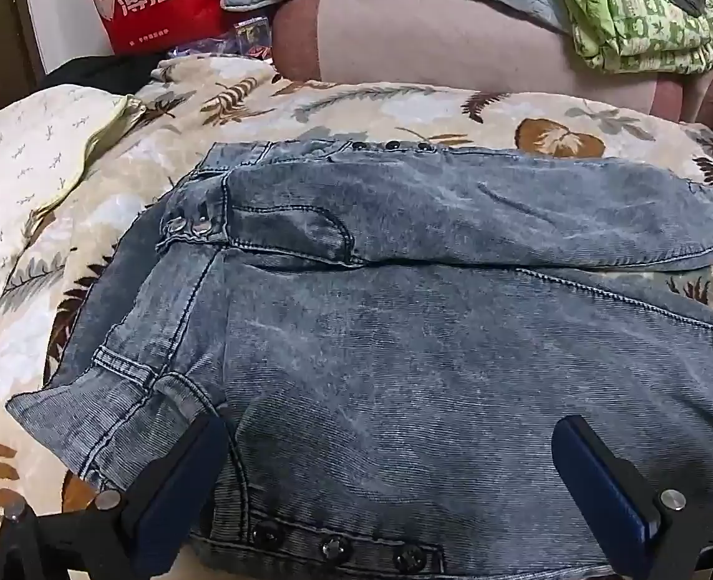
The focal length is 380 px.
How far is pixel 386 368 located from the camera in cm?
20.4

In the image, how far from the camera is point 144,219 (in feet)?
0.96

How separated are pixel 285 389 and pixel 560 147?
40.6 cm

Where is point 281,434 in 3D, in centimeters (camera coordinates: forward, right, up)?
(16.4, -3.5, -6.5)

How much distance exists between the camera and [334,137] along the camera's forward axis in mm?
401

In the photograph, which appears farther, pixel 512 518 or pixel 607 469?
pixel 512 518

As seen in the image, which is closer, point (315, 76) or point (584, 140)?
point (584, 140)

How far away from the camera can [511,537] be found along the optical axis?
0.14 m

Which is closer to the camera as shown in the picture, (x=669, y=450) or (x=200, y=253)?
(x=669, y=450)

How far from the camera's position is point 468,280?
24.8 cm

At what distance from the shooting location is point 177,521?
0.230 ft

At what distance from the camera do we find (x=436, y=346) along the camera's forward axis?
0.699ft

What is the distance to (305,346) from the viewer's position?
20.9 centimetres

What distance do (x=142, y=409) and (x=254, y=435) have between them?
2.68 inches

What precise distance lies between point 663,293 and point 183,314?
33.3 cm

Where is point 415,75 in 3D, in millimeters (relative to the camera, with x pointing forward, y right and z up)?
(565, 92, 361)

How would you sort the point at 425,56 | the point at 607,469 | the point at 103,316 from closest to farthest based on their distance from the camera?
the point at 607,469 < the point at 103,316 < the point at 425,56

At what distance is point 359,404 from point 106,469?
137 mm

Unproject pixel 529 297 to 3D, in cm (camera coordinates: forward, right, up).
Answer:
(23.6, 11.4, -0.4)

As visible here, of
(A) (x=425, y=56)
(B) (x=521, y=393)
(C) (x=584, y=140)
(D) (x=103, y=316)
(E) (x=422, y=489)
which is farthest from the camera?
(A) (x=425, y=56)

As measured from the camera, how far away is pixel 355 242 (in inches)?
9.70

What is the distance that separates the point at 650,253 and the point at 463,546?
24.8 centimetres

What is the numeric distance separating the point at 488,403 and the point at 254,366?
122 mm
